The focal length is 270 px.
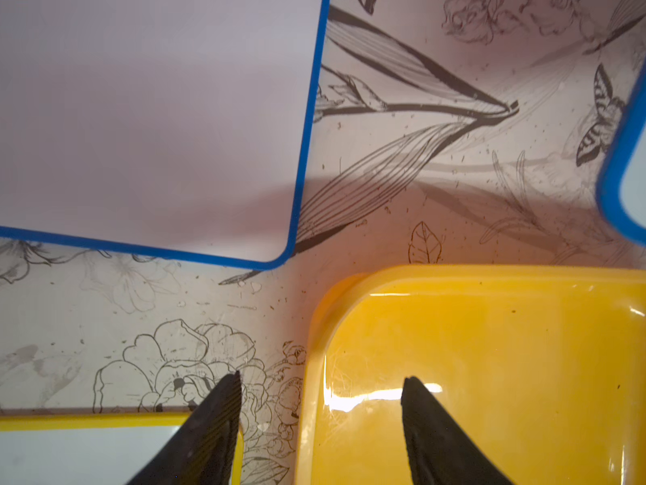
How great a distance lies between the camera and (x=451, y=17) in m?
0.210

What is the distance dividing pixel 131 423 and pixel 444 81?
1.027 feet

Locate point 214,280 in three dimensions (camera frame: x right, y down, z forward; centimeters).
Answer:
(-7.2, 2.3, 18.1)

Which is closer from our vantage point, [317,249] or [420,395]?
[420,395]

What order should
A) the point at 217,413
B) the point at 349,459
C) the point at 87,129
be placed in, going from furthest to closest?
1. the point at 349,459
2. the point at 87,129
3. the point at 217,413

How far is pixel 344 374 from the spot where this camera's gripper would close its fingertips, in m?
0.114

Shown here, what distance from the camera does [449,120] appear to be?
21.3cm

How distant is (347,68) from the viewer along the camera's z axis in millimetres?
194

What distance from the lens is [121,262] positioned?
169 millimetres

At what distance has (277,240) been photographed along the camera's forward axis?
0.186 meters

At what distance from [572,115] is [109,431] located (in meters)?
0.421

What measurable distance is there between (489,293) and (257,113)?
219 mm

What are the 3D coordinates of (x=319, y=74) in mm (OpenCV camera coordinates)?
(-2, -111, 190)

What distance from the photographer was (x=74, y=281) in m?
0.163

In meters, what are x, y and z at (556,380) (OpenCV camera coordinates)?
(0.205, 0.114, 0.240)

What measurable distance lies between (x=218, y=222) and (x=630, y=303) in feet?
1.173

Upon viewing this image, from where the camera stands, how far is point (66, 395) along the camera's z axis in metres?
0.165

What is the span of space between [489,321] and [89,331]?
0.284 m

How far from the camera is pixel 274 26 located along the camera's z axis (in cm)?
18.2

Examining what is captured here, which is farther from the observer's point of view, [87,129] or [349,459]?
[349,459]

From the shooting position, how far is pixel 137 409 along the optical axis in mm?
173

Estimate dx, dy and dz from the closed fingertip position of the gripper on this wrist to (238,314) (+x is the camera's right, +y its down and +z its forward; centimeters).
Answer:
(-5.7, -0.3, 8.9)

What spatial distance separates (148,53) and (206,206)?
9.4 centimetres

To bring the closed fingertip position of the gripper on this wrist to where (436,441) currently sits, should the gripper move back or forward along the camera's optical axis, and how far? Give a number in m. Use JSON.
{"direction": "back", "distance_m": 0.027}

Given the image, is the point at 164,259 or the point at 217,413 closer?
the point at 217,413

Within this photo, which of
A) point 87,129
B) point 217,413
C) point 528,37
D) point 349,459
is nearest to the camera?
point 217,413

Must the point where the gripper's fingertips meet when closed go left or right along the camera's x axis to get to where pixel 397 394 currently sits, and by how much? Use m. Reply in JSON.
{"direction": "right", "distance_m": 0.057}
